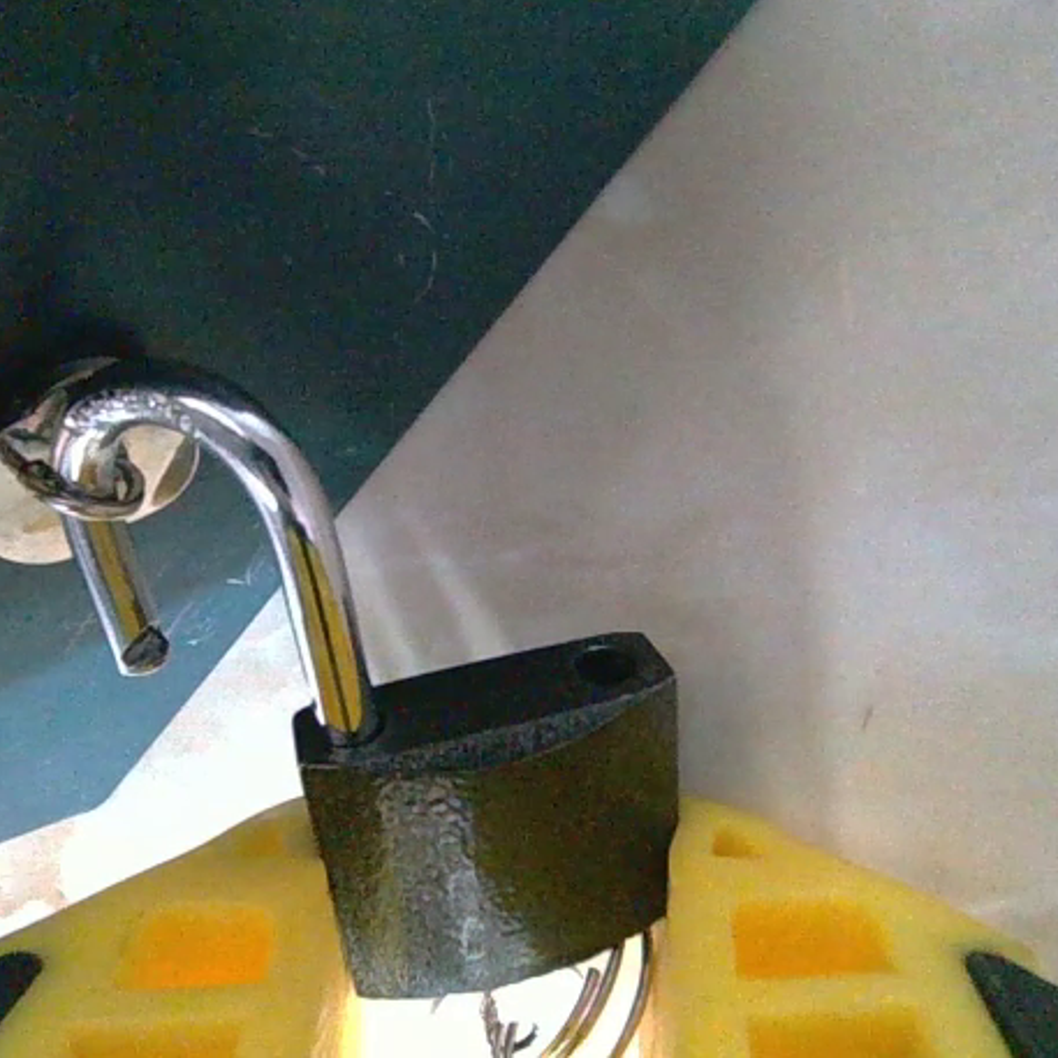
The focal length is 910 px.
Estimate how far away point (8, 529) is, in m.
0.079
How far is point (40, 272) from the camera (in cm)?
6.4
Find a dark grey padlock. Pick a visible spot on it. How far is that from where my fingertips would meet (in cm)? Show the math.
Where the fingertips would meet: at (474, 856), depth ≈ 9.3 cm
Dark grey padlock: at (496, 797), depth ≈ 7.2 cm
Forward = object depth - fingertip depth = 7.2 - 9.3 = -2.1 cm
Right of the fingertips ≈ 0.2 cm
Down from the fingertips ≈ -1.3 cm
Distance = sqrt(forward^2 + right^2 + down^2) = sqrt((-2.1)^2 + 0.2^2 + (-1.3)^2) = 2.5 cm
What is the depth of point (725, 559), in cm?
9.2
